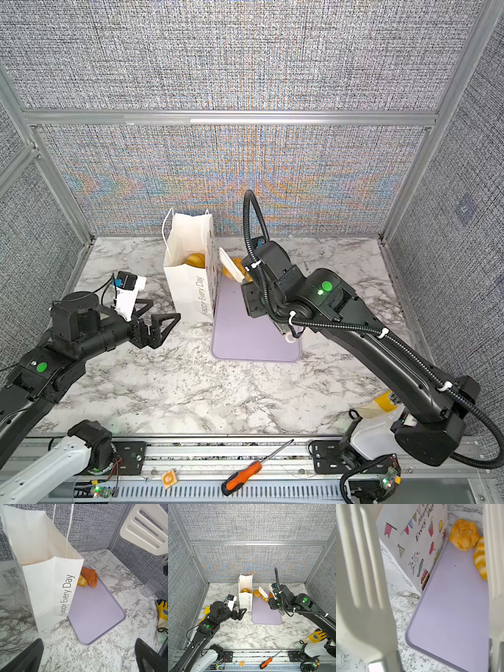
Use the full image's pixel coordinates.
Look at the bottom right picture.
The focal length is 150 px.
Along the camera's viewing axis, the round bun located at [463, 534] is 41 cm out.
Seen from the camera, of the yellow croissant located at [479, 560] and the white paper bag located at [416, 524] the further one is the yellow croissant.
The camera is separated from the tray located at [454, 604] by 40 cm.
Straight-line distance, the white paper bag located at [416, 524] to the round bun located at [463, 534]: 19 cm.
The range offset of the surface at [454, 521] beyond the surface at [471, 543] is 8 cm.
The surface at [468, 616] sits 38 cm from the camera.
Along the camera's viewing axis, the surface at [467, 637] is 37 cm out.
